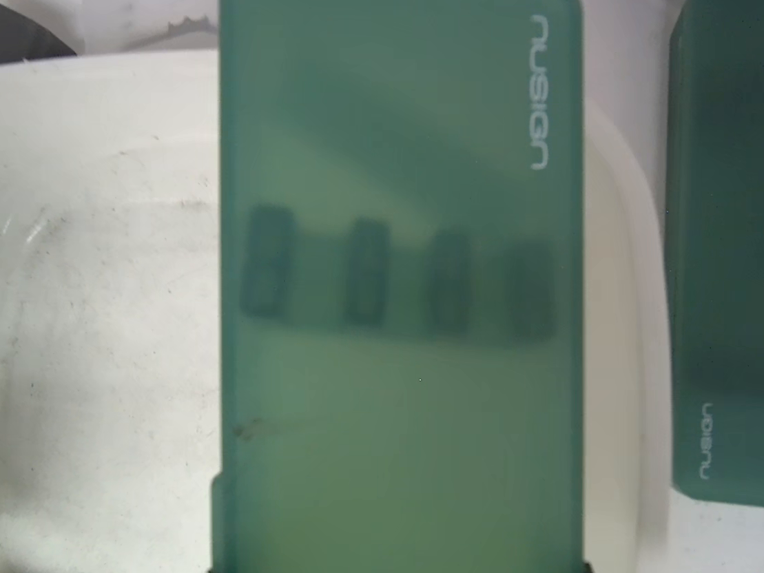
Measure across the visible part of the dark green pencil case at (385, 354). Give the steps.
Real span ≈ 6.3 cm
Edge pixels: (220, 355), (582, 353)
Span in pixels = √((582 - 220)² + (355 - 353)²) = 362 px
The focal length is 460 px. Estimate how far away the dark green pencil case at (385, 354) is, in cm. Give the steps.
Distance from the camera = focal length · real span / span in pixels = 460 · 6.3 / 362 = 8.0 cm
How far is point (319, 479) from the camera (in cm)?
7.8
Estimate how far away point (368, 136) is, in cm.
8.2
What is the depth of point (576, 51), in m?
0.084
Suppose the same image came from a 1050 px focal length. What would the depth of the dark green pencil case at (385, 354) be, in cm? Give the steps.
Distance from the camera = focal length · real span / span in pixels = 1050 · 6.3 / 362 = 18.3 cm
